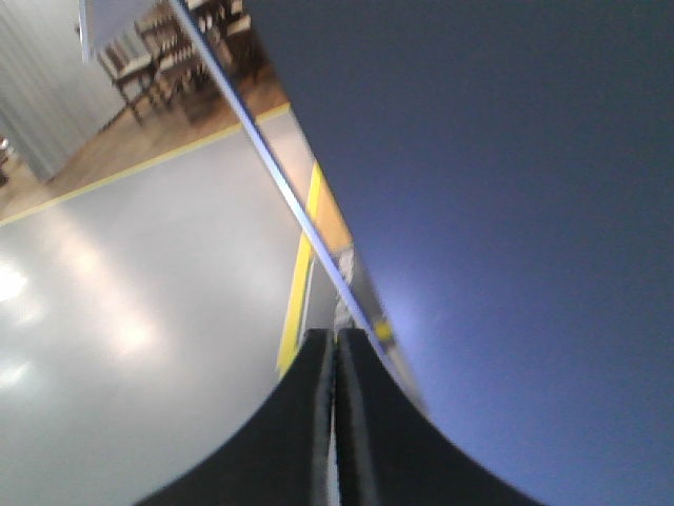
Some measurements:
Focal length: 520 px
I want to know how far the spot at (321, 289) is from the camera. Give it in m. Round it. 1.72
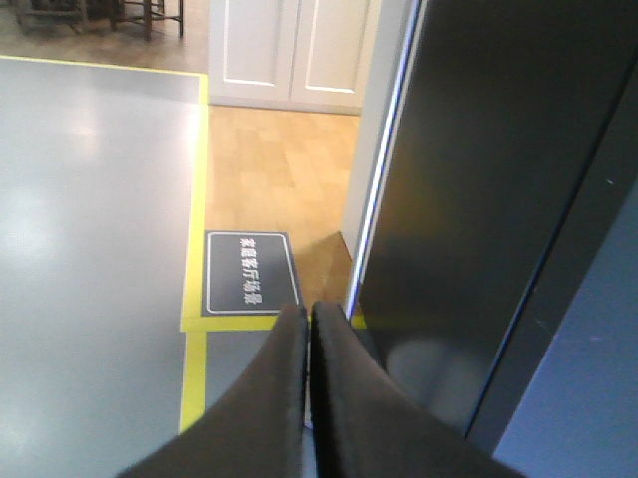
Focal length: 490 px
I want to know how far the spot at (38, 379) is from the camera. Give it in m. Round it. 1.19
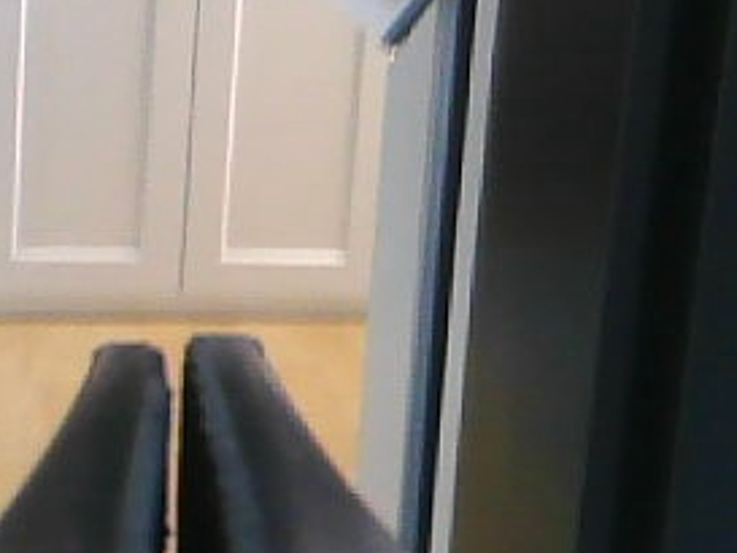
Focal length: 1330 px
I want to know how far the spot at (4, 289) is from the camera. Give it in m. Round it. 3.08
